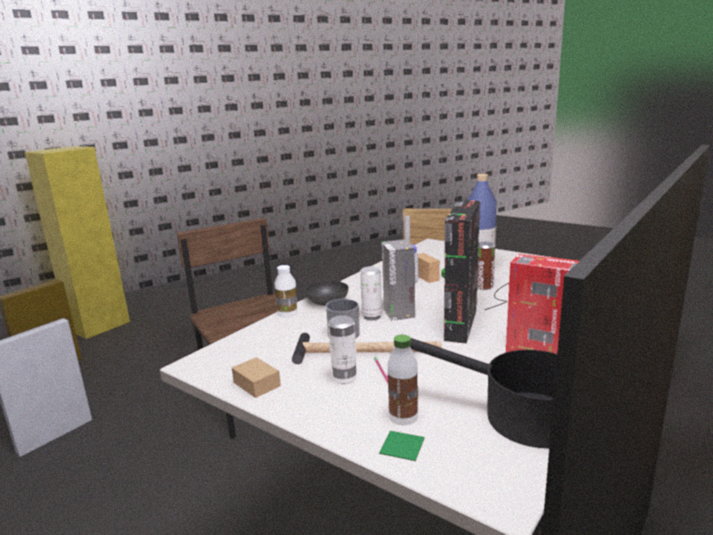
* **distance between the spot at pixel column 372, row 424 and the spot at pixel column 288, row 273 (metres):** 0.56
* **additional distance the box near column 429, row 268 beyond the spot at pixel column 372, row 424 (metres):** 0.64
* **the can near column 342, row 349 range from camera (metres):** 1.07
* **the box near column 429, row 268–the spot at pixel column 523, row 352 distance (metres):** 0.63
